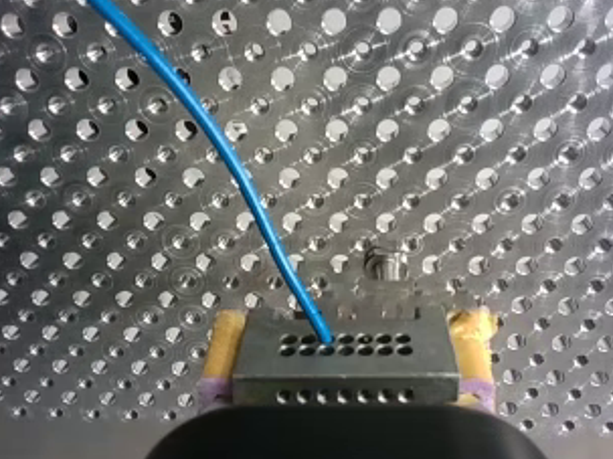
<question>Report the depth value at the point at (498, 257). Give it in mm.</question>
<answer>Approximately 281 millimeters.</answer>
<question>Say how far the point at (73, 122) is from the point at (498, 257). Give it in mm.</question>
<answer>Approximately 200 millimeters.</answer>
<question>Guess how far the point at (142, 142) is from the lens. Give it in mm.</question>
<answer>Approximately 275 millimeters.</answer>
<question>How far away does the point at (170, 45) sit from the point where this was shot, in mm?</question>
<answer>Approximately 256 millimeters.</answer>
<question>Give the depth of the point at (561, 342) relative to the camera. Give it in mm.</question>
<answer>Approximately 299 millimeters.</answer>
<question>Estimate the real-world distance between the point at (142, 142) and the point at (170, 45). Give it in mm.</question>
<answer>Approximately 45 millimeters.</answer>
<question>Report the depth value at the point at (278, 102). Give it in mm.</question>
<answer>Approximately 261 millimeters.</answer>
<question>The point at (75, 213) is how far from the camera, in mm?</question>
<answer>Approximately 293 millimeters.</answer>
